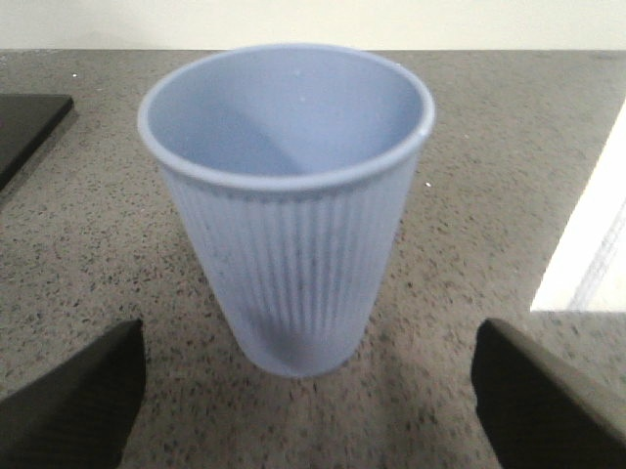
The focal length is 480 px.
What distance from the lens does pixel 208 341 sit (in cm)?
20.4

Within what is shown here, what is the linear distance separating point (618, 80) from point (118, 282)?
389mm

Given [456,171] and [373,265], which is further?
[456,171]

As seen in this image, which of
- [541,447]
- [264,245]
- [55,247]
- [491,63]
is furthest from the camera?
[491,63]

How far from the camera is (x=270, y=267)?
13.4 centimetres

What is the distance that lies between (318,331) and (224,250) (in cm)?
4.9

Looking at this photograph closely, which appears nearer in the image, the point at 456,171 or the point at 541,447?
the point at 541,447

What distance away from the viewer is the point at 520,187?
28.2 cm

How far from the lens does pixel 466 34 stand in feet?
1.366

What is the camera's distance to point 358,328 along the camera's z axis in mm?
180

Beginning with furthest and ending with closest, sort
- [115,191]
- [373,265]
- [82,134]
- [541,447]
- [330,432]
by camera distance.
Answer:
[82,134], [115,191], [330,432], [373,265], [541,447]

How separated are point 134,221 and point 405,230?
5.76 inches

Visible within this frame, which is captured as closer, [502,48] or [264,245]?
[264,245]

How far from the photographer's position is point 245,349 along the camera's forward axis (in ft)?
0.620

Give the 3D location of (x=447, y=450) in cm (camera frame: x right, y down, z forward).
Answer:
(4.8, 7.9, 16.9)

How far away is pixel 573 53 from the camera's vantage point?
1.359 feet

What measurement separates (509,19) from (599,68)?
8.3cm

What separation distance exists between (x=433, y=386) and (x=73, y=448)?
142 millimetres

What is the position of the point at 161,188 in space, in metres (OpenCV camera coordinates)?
(-0.088, -0.021, 0.286)

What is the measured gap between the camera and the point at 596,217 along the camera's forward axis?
0.262 metres

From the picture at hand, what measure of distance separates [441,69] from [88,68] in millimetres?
295

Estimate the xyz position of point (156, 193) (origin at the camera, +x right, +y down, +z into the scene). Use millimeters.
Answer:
(-89, -17, 282)

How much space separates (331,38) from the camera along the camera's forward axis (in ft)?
1.391
